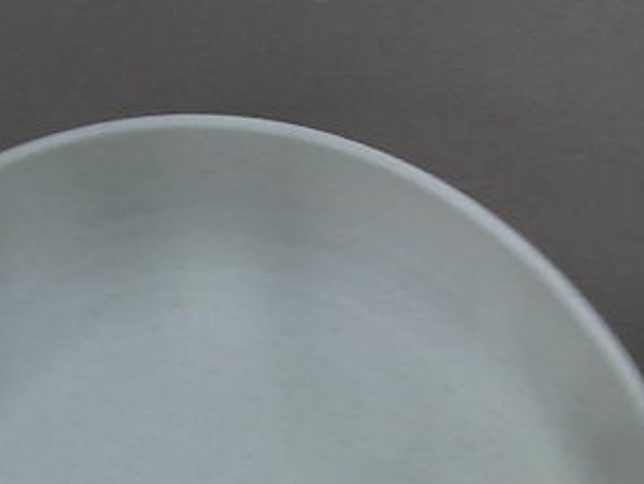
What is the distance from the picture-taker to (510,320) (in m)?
0.194

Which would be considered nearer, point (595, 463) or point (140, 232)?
point (595, 463)

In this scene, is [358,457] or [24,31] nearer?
[358,457]

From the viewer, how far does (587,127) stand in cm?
21.3

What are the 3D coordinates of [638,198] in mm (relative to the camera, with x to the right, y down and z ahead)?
(67, -9, 206)

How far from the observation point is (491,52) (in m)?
0.222

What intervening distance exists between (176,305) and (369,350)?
43 mm

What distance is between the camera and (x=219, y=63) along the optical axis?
9.26 inches

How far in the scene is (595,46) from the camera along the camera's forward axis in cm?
21.8

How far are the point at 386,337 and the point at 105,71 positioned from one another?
94 mm

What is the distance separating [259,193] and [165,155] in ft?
0.069

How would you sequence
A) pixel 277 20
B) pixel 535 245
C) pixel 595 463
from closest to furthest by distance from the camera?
pixel 595 463 < pixel 535 245 < pixel 277 20

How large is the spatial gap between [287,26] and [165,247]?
0.060m

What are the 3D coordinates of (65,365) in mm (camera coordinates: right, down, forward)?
(-56, 27, 221)

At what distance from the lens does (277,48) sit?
233 millimetres

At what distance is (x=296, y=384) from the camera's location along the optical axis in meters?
0.209

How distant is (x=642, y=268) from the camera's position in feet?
0.663

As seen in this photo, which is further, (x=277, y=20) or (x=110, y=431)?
(x=277, y=20)

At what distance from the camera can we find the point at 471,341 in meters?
0.200

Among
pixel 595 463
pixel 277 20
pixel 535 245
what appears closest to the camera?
pixel 595 463

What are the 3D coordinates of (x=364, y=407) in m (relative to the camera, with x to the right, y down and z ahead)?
(0.009, 0.035, 0.205)

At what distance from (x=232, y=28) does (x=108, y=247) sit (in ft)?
0.198

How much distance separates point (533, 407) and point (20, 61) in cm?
14.8
